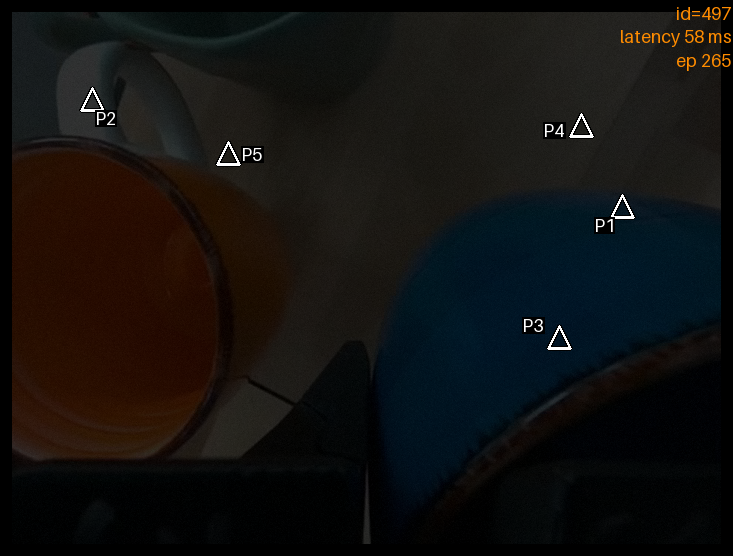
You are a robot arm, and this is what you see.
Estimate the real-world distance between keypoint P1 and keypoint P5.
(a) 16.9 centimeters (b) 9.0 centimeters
a
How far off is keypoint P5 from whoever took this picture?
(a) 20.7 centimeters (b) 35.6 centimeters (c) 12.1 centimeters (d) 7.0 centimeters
a
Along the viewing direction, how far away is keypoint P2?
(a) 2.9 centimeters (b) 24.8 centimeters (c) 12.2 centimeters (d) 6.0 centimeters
c
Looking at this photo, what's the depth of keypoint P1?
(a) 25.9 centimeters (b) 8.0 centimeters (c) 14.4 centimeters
b
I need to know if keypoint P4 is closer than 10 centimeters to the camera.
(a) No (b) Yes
a
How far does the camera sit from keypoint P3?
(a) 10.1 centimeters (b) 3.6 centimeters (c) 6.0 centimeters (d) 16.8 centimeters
c
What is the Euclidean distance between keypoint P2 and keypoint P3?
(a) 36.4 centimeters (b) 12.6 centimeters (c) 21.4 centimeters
b
